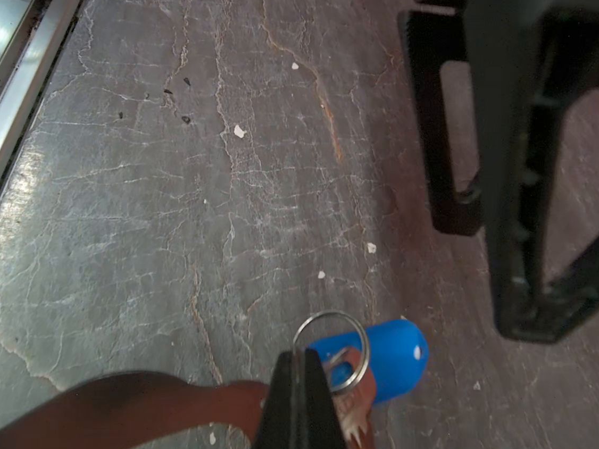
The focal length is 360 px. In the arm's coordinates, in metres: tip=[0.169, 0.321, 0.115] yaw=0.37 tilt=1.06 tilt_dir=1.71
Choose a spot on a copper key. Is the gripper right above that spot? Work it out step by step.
Copper key: at (355, 401)
Where the gripper would land: (212, 390)
Error right in the picture: about 0.019 m
Error up in the picture: about -0.005 m
Picture right, in the arm's axes = (cos(yaw), sin(yaw)) = (cos(0.37), sin(0.37)) = (0.932, 0.362)
Picture up, in the arm's axes = (-sin(yaw), cos(yaw)) = (-0.362, 0.932)
Move = error right * picture right + error up * picture up = 0.019 * (0.932, 0.362) + (-0.005) * (-0.362, 0.932) = (0.020, 0.002) m
New position = tip + move = (0.169, 0.321) + (0.020, 0.002) = (0.189, 0.323) m
Length of the move = sqrt(0.020^2 + 0.002^2) = 0.02010 m
Lined up (within 0.02 m)? 0.02010 >= 0.02, so no
